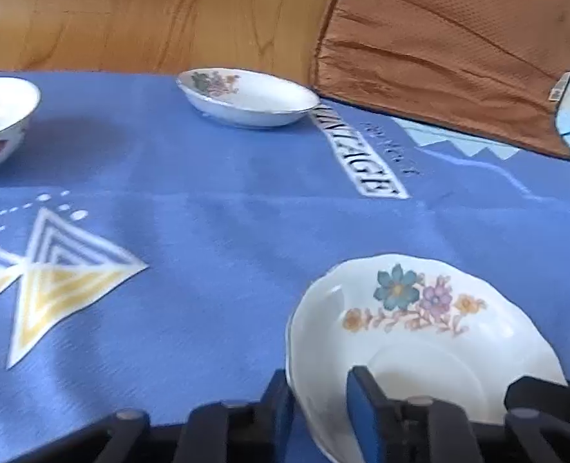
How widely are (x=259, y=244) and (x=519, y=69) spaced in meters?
0.507

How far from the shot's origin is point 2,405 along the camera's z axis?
0.135 metres

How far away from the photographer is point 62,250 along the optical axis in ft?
0.668

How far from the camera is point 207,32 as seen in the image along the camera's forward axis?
47.9 centimetres

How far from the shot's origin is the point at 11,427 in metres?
0.129

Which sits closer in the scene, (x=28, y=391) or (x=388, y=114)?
(x=28, y=391)

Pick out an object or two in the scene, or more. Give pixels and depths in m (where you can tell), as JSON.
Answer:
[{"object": "shallow flowered dish", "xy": [246, 97]}, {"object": "brown cushion", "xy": [458, 13], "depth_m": 0.497}, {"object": "blue tablecloth", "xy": [188, 226], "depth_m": 0.238}, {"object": "blue flower", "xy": [397, 288], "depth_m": 0.190}]

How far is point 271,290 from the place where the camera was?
213mm

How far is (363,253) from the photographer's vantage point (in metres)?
0.250

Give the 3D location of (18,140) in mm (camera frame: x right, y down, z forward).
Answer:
(-148, -52, 234)

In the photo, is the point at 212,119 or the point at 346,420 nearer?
the point at 346,420

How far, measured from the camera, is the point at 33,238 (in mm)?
205

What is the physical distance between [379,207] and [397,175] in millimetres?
59

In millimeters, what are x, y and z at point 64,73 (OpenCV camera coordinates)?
(-208, -150, 399)

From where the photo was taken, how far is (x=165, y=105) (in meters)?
0.367

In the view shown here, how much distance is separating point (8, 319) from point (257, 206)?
14.6 centimetres

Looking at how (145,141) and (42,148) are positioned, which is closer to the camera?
(42,148)

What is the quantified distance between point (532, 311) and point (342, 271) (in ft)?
0.432
